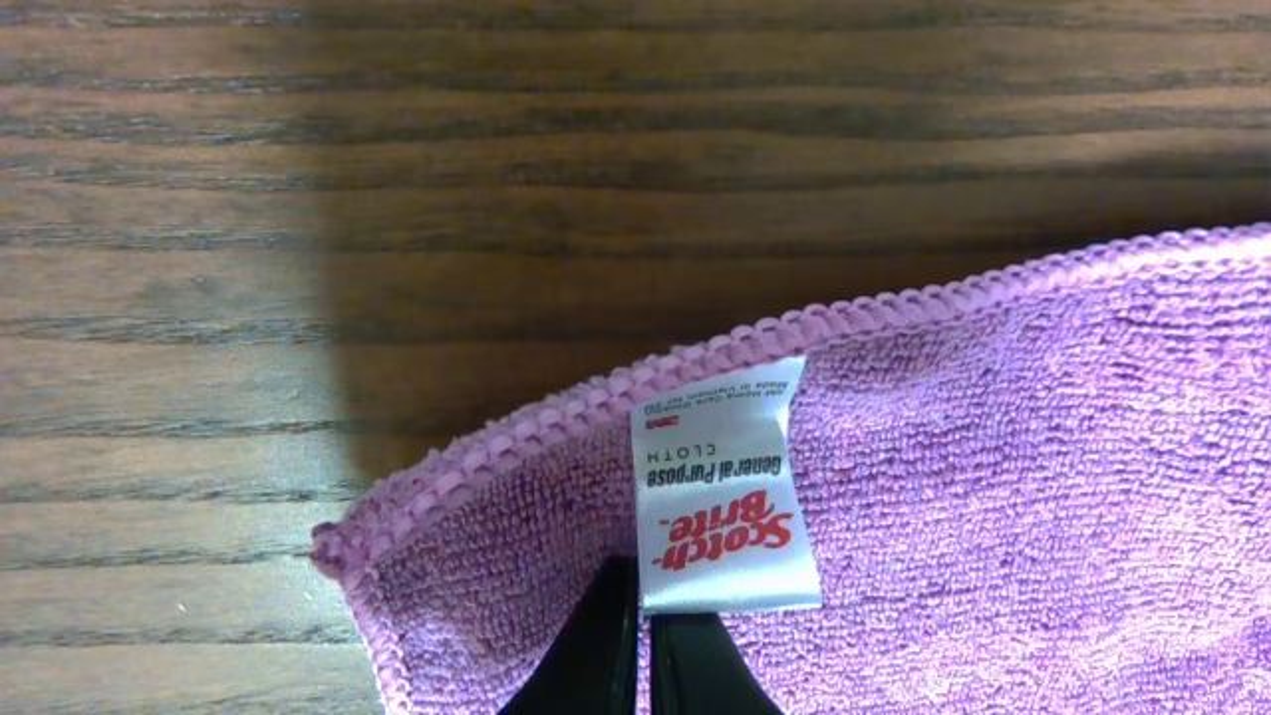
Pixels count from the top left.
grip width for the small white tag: 2.0 cm
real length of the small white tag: 2.9 cm
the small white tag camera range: 7.9 cm
